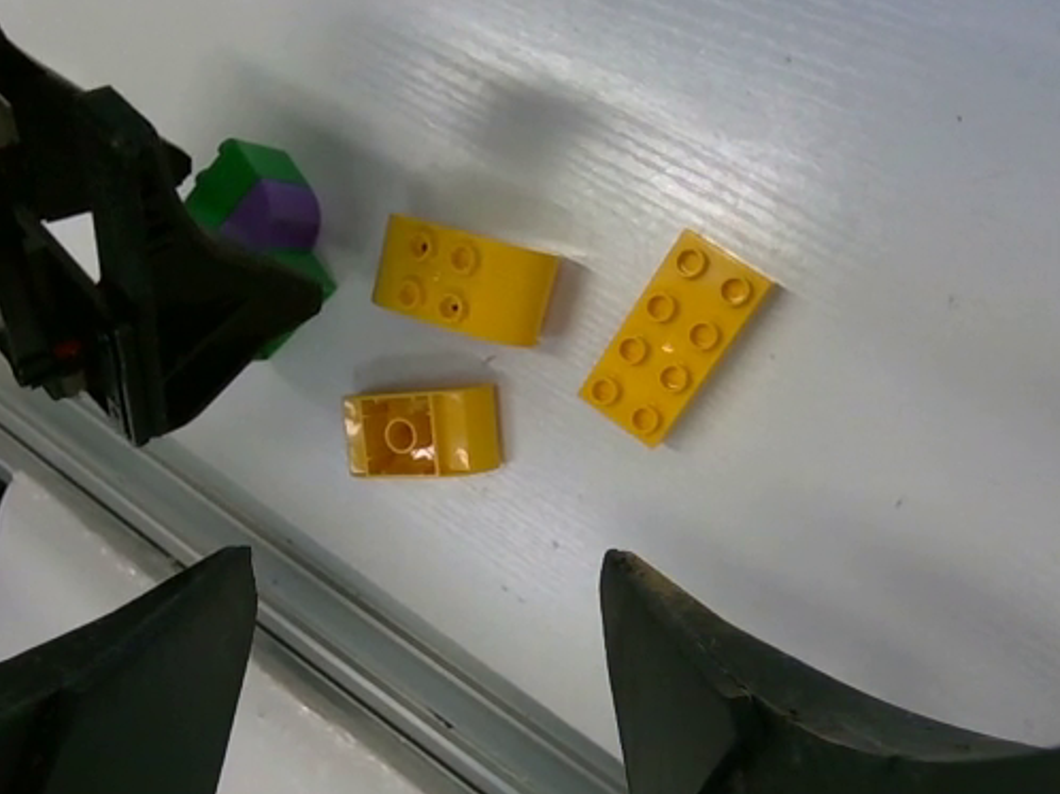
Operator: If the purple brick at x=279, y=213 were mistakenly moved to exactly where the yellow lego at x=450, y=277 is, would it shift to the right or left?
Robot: Right
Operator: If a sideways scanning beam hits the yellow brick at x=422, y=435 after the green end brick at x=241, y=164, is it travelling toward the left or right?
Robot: Right
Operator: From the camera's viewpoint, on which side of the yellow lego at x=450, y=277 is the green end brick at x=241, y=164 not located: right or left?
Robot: Right
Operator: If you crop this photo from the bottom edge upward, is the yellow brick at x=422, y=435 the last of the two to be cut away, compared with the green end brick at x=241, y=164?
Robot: No
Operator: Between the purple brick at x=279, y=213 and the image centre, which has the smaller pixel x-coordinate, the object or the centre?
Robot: The object
